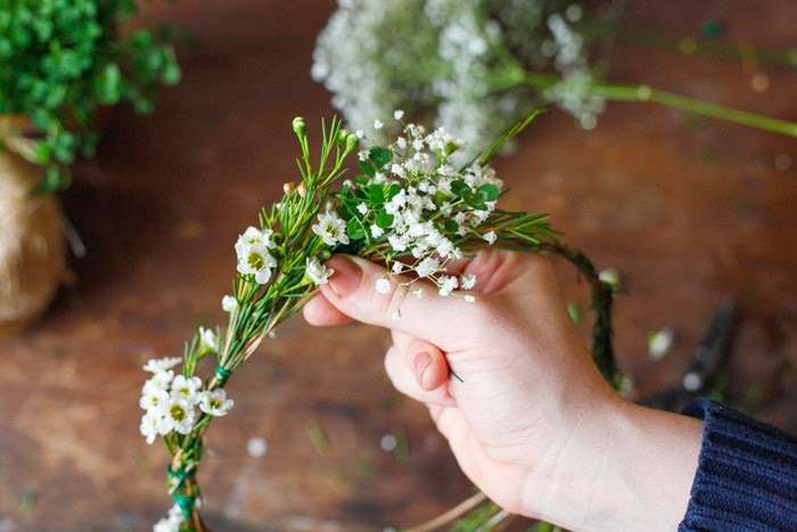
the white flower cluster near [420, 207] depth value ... 55.6 cm
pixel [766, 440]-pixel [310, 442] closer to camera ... pixel [766, 440]
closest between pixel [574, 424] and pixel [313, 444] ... pixel [574, 424]
